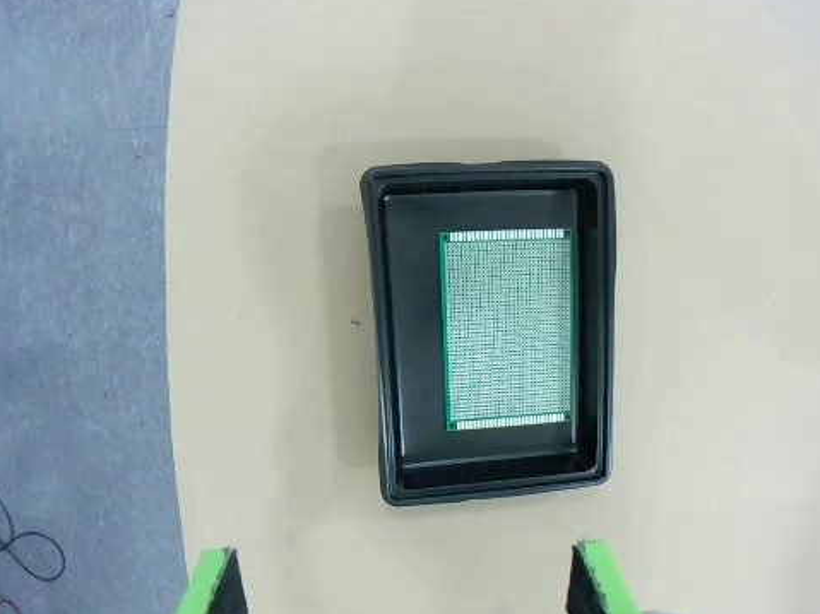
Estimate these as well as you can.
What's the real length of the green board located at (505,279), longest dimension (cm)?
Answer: 11.9 cm
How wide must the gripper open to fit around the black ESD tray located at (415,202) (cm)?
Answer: 13.1 cm
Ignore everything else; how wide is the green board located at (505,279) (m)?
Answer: 0.079 m
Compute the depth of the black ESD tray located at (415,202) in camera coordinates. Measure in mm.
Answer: 338 mm
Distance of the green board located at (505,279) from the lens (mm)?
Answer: 353 mm
